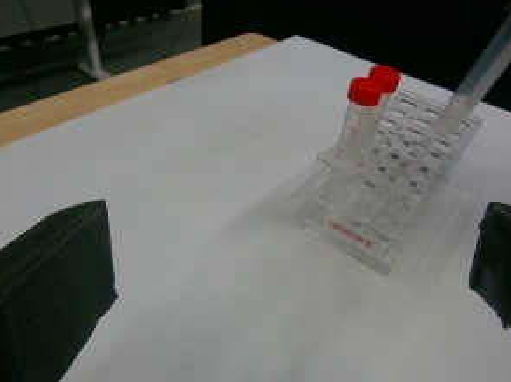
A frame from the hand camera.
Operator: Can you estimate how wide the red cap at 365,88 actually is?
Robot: 0.8 inches
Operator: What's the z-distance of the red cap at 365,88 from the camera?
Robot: 9.2 inches
